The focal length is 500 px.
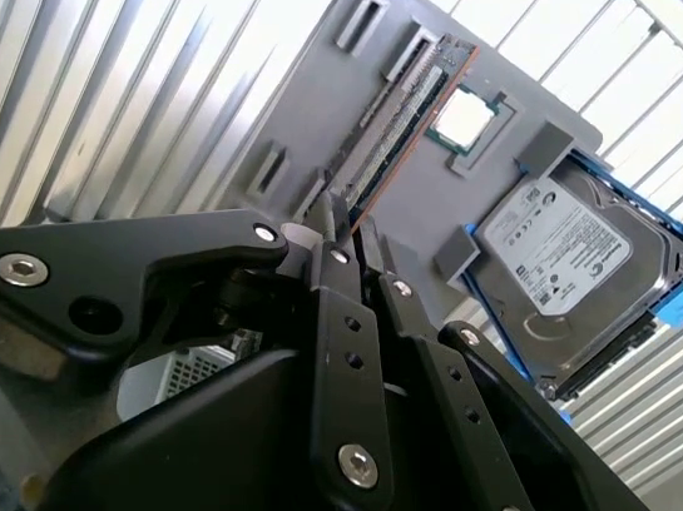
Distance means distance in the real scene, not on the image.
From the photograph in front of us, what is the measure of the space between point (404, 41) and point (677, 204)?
0.832 feet

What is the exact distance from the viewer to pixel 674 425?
52.8 centimetres

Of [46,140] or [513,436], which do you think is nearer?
[513,436]

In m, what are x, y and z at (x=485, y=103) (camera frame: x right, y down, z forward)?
(0.092, -0.097, 0.317)

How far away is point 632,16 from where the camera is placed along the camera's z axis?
1.037 feet

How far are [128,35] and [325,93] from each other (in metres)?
0.126

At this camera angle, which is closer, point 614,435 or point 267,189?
point 267,189

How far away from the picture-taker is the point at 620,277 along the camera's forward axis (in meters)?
0.254

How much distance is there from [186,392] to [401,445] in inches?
1.38

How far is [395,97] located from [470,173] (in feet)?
0.245

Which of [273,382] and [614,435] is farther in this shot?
[614,435]

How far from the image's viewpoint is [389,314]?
4.39 inches

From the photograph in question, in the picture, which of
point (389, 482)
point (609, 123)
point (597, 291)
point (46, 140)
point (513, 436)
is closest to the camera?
point (389, 482)

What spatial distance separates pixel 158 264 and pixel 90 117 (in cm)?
28.8

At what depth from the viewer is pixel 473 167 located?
0.338 metres

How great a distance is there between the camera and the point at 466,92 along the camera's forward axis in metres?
0.313

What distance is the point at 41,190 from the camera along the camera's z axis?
0.340 meters

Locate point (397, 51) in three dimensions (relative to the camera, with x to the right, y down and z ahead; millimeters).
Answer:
(35, -127, 306)

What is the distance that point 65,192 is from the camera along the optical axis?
34.1cm

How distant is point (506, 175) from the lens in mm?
357

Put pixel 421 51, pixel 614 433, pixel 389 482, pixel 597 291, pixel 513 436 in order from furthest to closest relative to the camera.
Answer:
pixel 614 433, pixel 421 51, pixel 597 291, pixel 513 436, pixel 389 482

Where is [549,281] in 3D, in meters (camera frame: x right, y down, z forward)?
(0.119, 0.015, 0.291)

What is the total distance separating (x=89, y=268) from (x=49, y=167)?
0.315m
